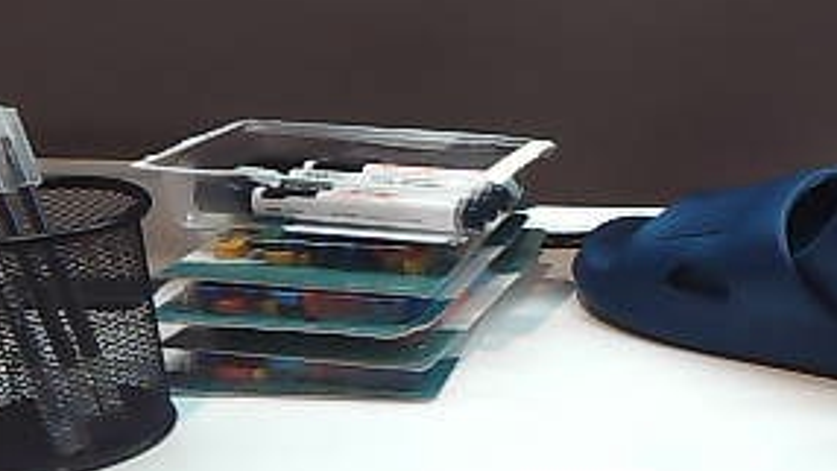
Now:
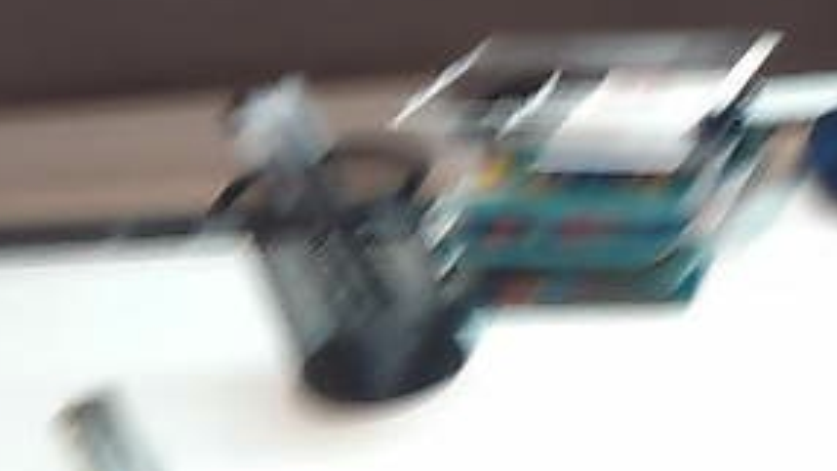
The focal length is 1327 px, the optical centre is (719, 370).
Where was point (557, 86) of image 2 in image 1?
[313, 167]
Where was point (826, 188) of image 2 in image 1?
[589, 308]
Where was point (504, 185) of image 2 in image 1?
[243, 257]
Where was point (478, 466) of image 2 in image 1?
out of view
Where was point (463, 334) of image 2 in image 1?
[173, 405]
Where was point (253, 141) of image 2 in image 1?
out of view
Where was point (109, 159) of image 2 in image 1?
out of view
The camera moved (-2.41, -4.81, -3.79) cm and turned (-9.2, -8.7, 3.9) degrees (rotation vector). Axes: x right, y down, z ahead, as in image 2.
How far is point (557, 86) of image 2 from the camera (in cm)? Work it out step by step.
Same point in image 1: (313, 167)
Lens distortion: small
With the camera's turn undone = (313, 167) rotated by (9.2, 8.7, -3.9) degrees = (495, -26)
Disparity in y = -26 - 86 = -112 px
Pixels from centre = -26 - 370 = -396 px
Depth = (focal length * move down - pixels from centre * move ahead) / disparity = (1327 * (-4.81) - (-396) * (-3.79)) / (-112) = (-6382.87 - 1500.84) / (-112) = -7883.71 / (-112) = 70.4 cm
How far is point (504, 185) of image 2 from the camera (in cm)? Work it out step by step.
Same point in image 1: (243, 257)
Lens distortion: small
With the camera's turn undone = (243, 257) rotated by (9.2, 8.7, -3.9) degrees = (438, 73)
Disparity in y = 73 - 185 = -112 px
Pixels from centre = 73 - 370 = -297 px
Depth = (focal length * move down - pixels from centre * move ahead) / disparity = (1327 * (-4.81) - (-297) * (-3.79)) / (-112) = (-6382.87 - 1125.63) / (-112) = -7508.5 / (-112) = 67.0 cm
